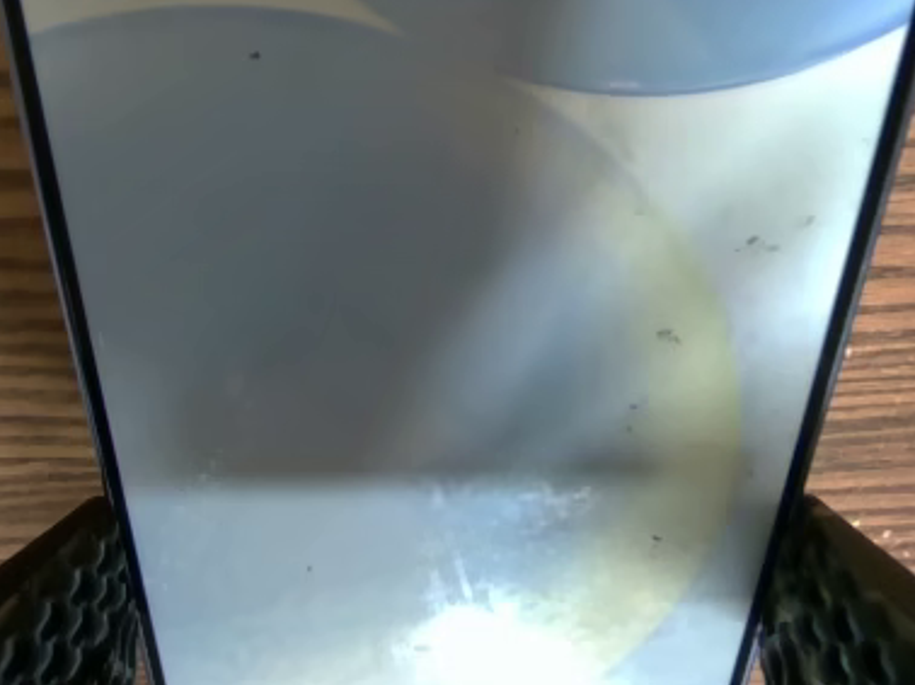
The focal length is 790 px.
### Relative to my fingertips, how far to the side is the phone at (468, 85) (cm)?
Right 0.5 cm.

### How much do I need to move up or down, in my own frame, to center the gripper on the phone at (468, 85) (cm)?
Up 5.6 cm.

